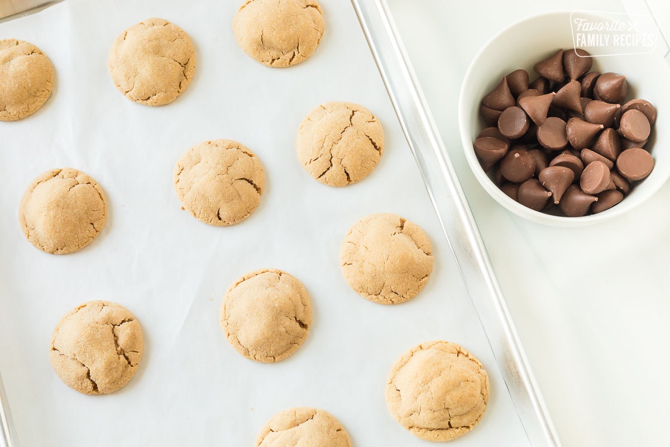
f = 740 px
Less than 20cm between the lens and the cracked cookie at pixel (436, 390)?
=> no
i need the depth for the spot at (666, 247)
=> 49.5cm
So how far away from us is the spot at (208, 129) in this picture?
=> 51.4cm
